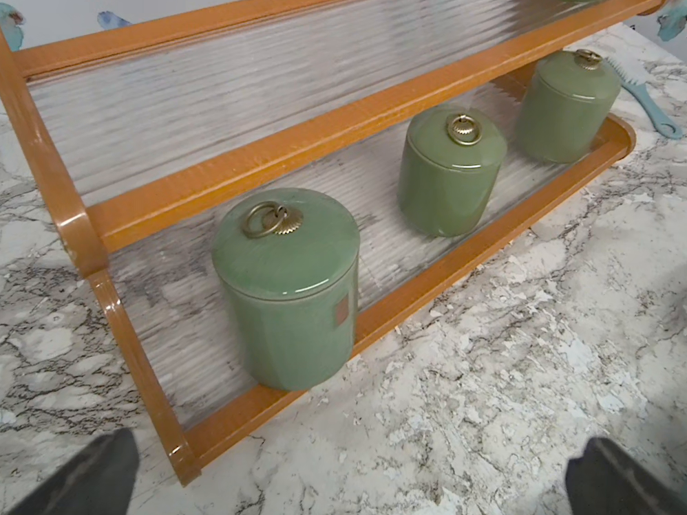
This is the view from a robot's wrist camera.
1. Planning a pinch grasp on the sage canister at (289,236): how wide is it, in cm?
about 6.8 centimetres
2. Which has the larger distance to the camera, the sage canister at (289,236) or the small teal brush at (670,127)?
the small teal brush
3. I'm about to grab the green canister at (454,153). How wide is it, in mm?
about 68 millimetres
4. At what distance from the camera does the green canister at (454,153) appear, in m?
about 0.326 metres
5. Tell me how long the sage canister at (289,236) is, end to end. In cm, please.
about 10.8 centimetres
